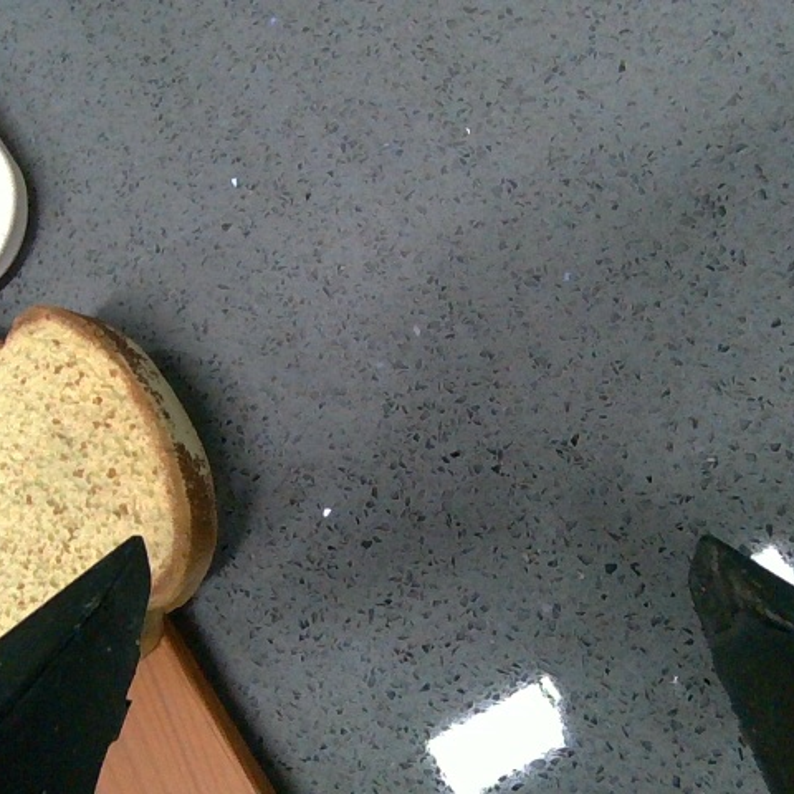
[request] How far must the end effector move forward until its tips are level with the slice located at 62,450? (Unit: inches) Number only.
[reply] 3.3
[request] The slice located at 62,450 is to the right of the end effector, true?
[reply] no
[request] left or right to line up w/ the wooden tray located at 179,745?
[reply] left
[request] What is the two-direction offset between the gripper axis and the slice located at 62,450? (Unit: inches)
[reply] left by 3.7, then down by 1.5
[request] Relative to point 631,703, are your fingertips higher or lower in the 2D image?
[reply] higher
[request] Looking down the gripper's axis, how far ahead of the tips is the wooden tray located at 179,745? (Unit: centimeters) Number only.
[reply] 4.8
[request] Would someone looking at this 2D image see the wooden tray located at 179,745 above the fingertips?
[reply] no
